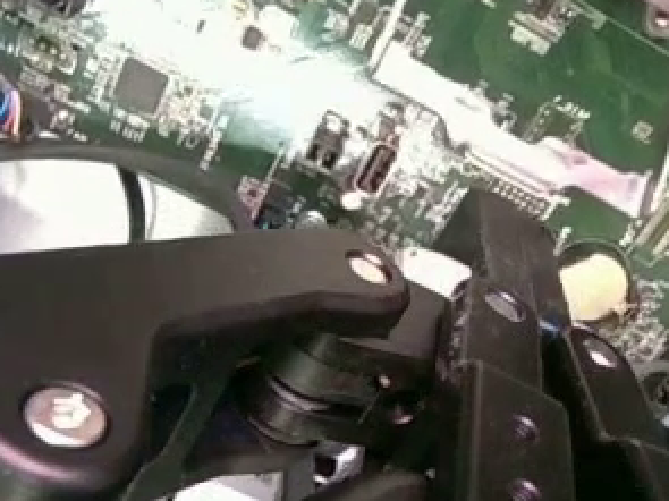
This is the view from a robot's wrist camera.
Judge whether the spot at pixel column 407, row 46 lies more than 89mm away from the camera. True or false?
true
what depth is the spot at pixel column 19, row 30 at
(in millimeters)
Roughly 222mm.
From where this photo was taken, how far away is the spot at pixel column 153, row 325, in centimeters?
9cm.
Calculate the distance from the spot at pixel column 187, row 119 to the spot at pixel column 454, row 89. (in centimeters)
That's roughly 7cm.
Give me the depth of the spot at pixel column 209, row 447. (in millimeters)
Estimated at 105mm.
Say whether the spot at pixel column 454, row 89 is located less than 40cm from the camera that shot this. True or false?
true
